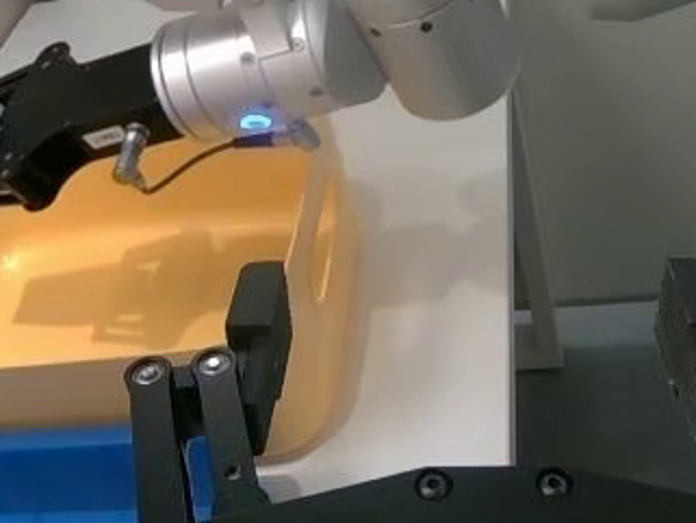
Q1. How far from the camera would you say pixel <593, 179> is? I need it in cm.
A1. 107.1 centimeters

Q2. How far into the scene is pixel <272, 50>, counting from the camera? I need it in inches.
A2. 13.4 inches

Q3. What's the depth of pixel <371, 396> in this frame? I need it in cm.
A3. 46.2 centimeters

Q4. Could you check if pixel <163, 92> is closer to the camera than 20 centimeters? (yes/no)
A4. No

